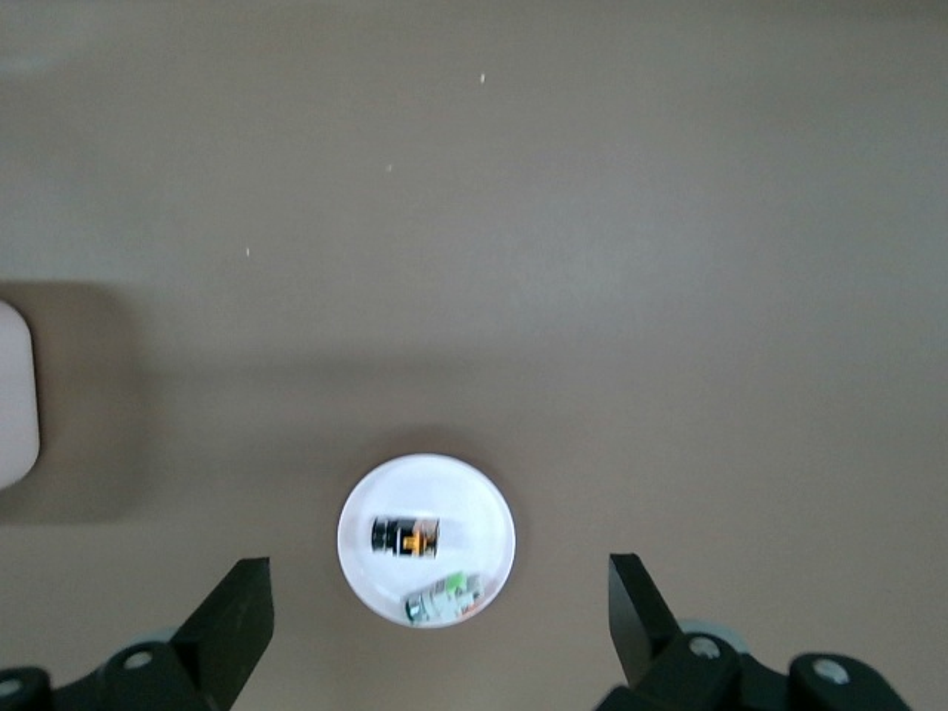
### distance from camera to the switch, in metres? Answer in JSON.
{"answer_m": 0.589}

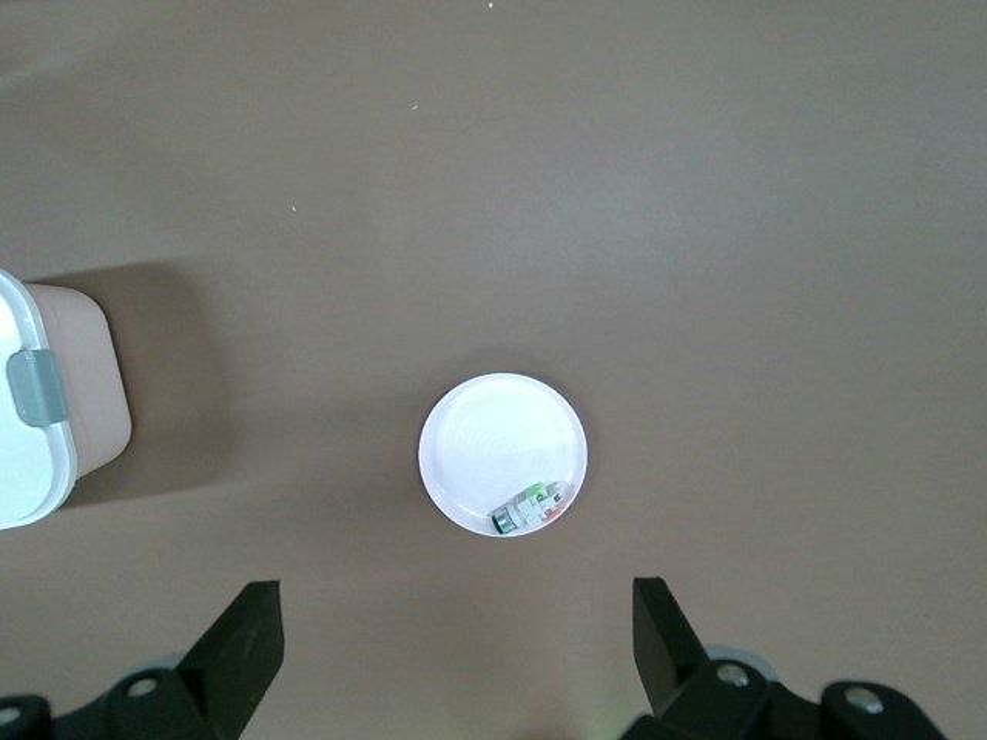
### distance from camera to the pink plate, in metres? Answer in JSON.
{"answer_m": 0.663}

